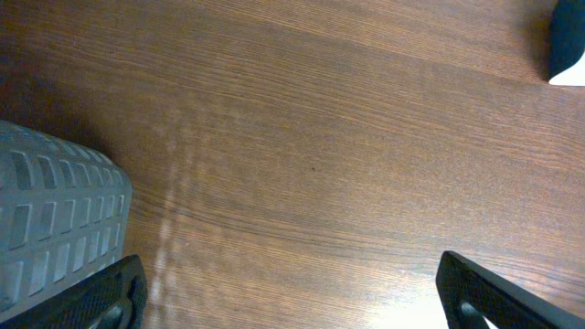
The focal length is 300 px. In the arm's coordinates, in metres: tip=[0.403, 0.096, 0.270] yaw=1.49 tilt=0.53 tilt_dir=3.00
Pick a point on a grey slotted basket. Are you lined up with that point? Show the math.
Grey slotted basket: at (66, 190)
Where the gripper would land: (284, 208)
Gap right in the picture ≈ -0.167 m
Gap up in the picture ≈ 0.023 m
Picture right, in the arm's axes = (cos(yaw), sin(yaw)) = (cos(1.49), sin(1.49)) = (0.081, 0.997)
Picture up, in the arm's axes = (-sin(yaw), cos(yaw)) = (-0.997, 0.081)
Move = gap right × picture right + gap up × picture up = -0.167 × (0.081, 0.997) + 0.023 × (-0.997, 0.081) = (-0.036, -0.165) m
New position = tip + move = (0.403, 0.096) + (-0.036, -0.165) = (0.367, -0.069) m
Distance to move = √((-0.036)² + (-0.165)²) = 0.169 m
Lined up (within 0.02 m)? 0.169 ≥ 0.02, so no
